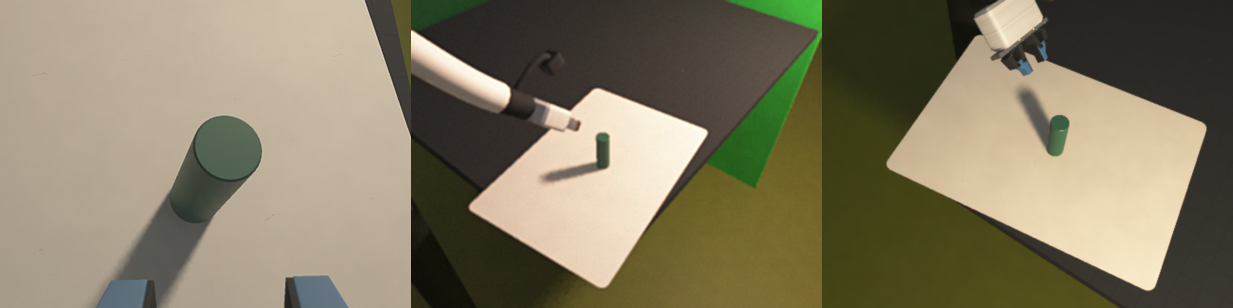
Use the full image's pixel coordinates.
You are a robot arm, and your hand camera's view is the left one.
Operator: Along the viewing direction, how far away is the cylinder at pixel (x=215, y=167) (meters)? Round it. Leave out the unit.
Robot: 0.19
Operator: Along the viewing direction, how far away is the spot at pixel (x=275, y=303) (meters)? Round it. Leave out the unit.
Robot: 0.26
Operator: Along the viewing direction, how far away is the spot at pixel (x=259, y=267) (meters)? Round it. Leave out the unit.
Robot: 0.26
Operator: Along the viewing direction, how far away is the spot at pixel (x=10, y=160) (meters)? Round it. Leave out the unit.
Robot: 0.26
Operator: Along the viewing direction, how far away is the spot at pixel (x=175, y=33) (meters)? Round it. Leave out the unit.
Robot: 0.31
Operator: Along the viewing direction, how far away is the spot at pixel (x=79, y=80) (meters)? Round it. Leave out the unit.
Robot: 0.28
